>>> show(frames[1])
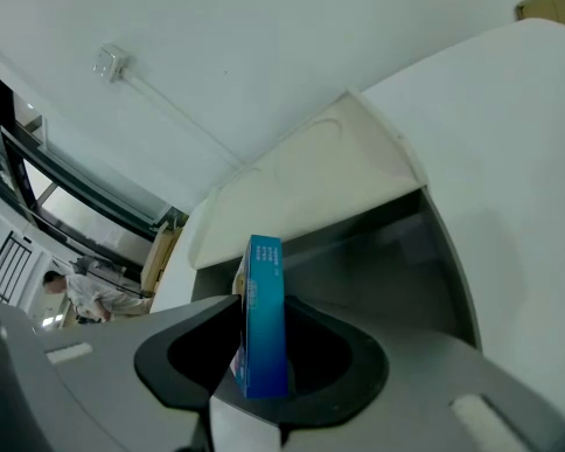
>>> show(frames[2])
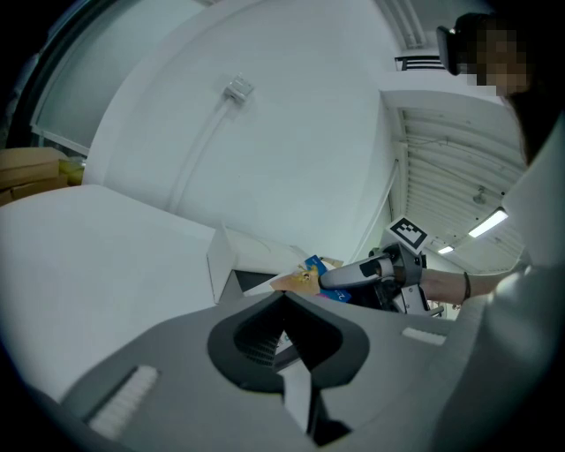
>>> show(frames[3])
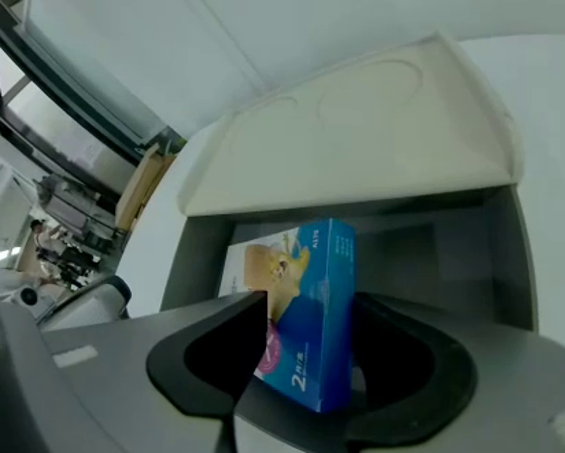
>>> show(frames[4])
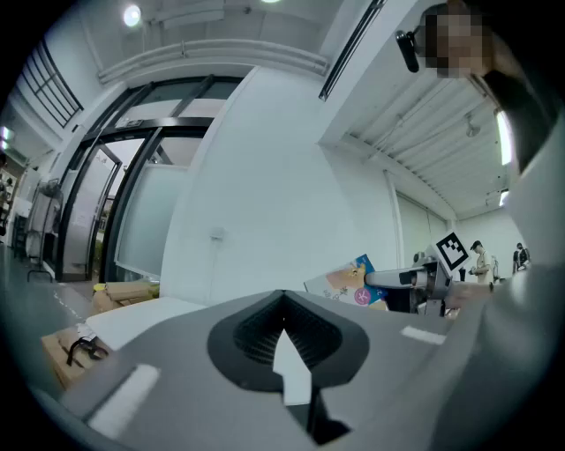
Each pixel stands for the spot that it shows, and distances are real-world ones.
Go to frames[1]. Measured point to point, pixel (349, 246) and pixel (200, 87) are 49 cm apart.
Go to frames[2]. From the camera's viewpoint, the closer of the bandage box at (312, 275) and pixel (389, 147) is the bandage box at (312, 275).
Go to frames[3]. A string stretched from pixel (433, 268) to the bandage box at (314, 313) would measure 8 cm.
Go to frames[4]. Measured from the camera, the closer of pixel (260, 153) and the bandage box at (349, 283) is the bandage box at (349, 283).
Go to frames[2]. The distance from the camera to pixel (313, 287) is 17 cm.
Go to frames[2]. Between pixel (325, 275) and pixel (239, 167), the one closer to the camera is pixel (325, 275).
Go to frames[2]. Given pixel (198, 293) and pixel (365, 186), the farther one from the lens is pixel (365, 186).
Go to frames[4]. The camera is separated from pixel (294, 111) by 146 cm.
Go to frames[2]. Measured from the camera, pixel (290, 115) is 51 cm away.
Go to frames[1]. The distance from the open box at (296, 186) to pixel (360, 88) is 41 cm.
